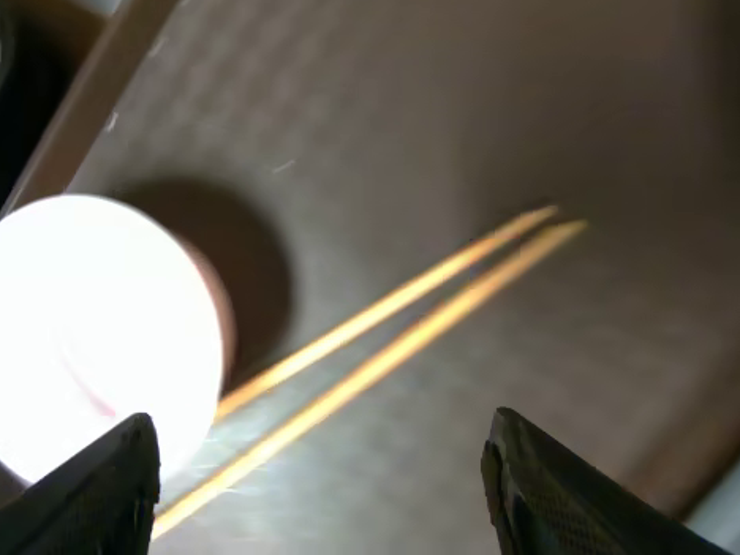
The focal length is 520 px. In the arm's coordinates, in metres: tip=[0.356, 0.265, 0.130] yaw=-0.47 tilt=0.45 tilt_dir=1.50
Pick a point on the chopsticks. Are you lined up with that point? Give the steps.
Chopsticks: pixel (403, 296)
Going straight down, the gripper lands at: (370, 342)
Error right in the picture ≈ 0.014 m
Error up in the picture ≈ 0.021 m
Picture right, in the arm's axes = (cos(yaw), sin(yaw)) = (cos(-0.47), sin(-0.47)) = (0.892, -0.453)
Picture up, in the arm's axes = (-sin(yaw), cos(yaw)) = (0.453, 0.892)
Move = error right · picture right + error up · picture up = 0.014 · (0.892, -0.453) + 0.021 · (0.453, 0.892) = (0.022, 0.012) m
Goal = tip + move = (0.356, 0.265) + (0.022, 0.012) = (0.378, 0.277) m
Distance to move = √(0.022² + 0.012²) = 0.025 m
Lined up (within 0.02 m)? 0.025 ≥ 0.02, so no
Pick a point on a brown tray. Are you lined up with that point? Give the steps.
Brown tray: pixel (476, 128)
Going straight down, the gripper lands at: (370, 342)
Error right in the picture ≈ 0.044 m
Error up in the picture ≈ 0.092 m
Picture right, in the arm's axes = (cos(yaw), sin(yaw)) = (cos(-0.47), sin(-0.47)) = (0.892, -0.453)
Picture up, in the arm's axes = (-sin(yaw), cos(yaw)) = (0.453, 0.892)
Move = error right · picture right + error up · picture up = 0.044 · (0.892, -0.453) + 0.092 · (0.453, 0.892) = (0.081, 0.062) m
Goal = tip + move = (0.356, 0.265) + (0.081, 0.062) = (0.437, 0.327) m
Distance to move = √(0.081² + 0.062²) = 0.102 m
Lined up (within 0.02 m)? 0.102 ≥ 0.02, so no
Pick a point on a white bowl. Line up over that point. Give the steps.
White bowl: pixel (81, 334)
Going straight down, the gripper lands at: (370, 342)
Error right in the picture ≈ -0.141 m
Error up in the picture ≈ -0.002 m
Picture right, in the arm's axes = (cos(yaw), sin(yaw)) = (cos(-0.47), sin(-0.47)) = (0.892, -0.453)
Picture up, in the arm's axes = (-sin(yaw), cos(yaw)) = (0.453, 0.892)
Move = error right · picture right + error up · picture up = -0.141 · (0.892, -0.453) + (-0.002) · (0.453, 0.892) = (-0.127, 0.062) m
Goal = tip + move = (0.356, 0.265) + (-0.127, 0.062) = (0.229, 0.327) m
Distance to move = √((-0.127)² + 0.062²) = 0.141 m
Lined up before moving (within 0.02 m)? 0.141 ≥ 0.02, so no
